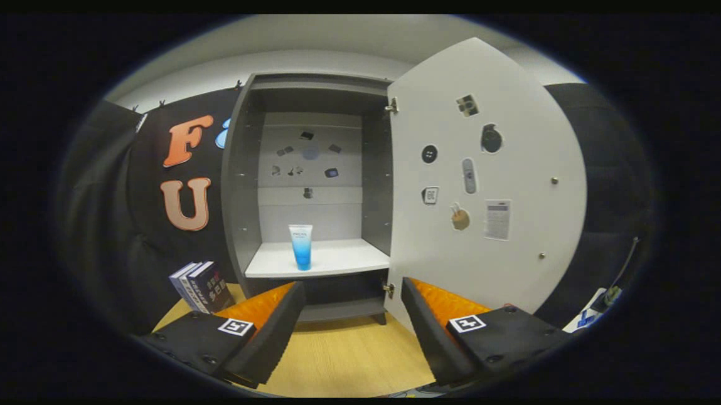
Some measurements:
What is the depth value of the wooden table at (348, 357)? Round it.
Approximately 37 cm
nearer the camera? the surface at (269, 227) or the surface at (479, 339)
The surface at (479, 339)
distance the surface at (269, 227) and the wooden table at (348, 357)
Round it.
Approximately 52 cm
